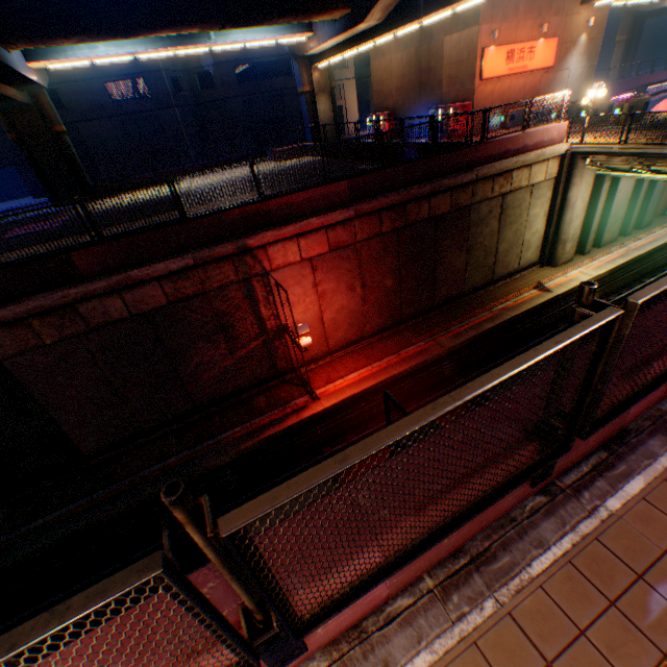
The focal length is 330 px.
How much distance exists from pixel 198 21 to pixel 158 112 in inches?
839

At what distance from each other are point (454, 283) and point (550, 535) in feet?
50.3

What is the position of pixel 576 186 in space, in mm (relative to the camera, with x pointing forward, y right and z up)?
(16672, 12165, 7372)

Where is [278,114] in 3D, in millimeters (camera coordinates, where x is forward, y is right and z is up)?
(39094, -6414, 25716)

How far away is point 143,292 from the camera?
10.6 metres

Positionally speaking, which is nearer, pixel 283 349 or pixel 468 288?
pixel 283 349

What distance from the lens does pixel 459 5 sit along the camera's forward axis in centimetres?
1567

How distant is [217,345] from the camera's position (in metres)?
12.6

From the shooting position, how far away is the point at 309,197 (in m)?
11.8

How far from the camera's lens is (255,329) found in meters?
13.0

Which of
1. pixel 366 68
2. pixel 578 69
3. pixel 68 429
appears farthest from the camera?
pixel 366 68

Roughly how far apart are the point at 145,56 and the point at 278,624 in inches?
1168

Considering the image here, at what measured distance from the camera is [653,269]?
65.0 feet

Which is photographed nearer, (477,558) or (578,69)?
(477,558)

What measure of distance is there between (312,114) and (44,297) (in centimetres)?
2909

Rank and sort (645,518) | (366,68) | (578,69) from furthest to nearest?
(366,68), (578,69), (645,518)

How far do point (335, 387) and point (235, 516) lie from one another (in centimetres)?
1267

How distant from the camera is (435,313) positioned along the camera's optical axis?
1709cm

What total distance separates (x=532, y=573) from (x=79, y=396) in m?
13.2

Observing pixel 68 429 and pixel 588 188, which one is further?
pixel 588 188

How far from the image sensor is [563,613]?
2.51 metres

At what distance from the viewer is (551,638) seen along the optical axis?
241 centimetres

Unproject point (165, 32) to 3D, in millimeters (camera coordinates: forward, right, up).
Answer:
(17375, -8769, 15665)
